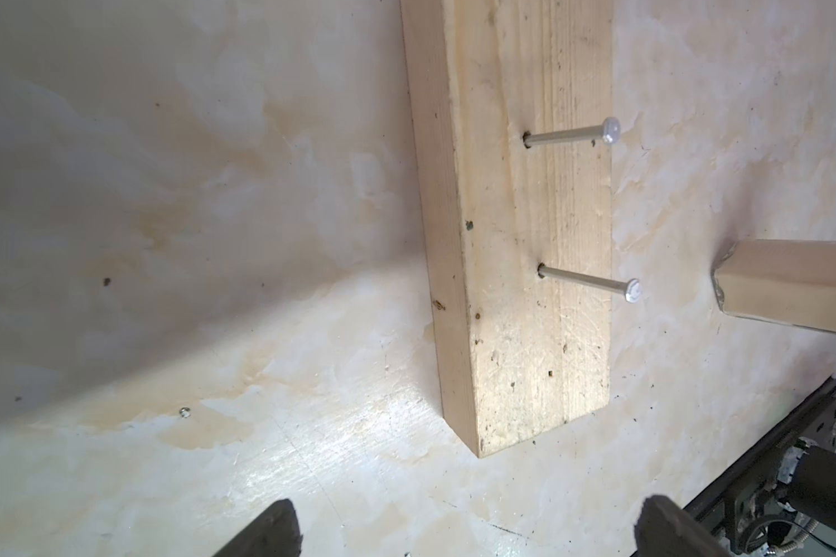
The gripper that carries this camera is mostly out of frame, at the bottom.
> Camera view: the wooden block left or right of the gripper?
(A) right (B) left
A
> camera image wise should i go up or down to be aiming at the wooden block
(A) up (B) down
A
> The gripper should point straight at the nail near (622, 287). How far must it move in each in-plane direction?
(A) left: 5.0 cm; up: 4.1 cm (B) right: 5.0 cm; up: 4.1 cm (C) left: 5.0 cm; down: 4.1 cm (D) right: 5.0 cm; down: 4.1 cm
B
> How far does the camera sit from the wooden block?
(A) 13.7 cm (B) 28.4 cm (C) 3.2 cm (D) 6.6 cm
A
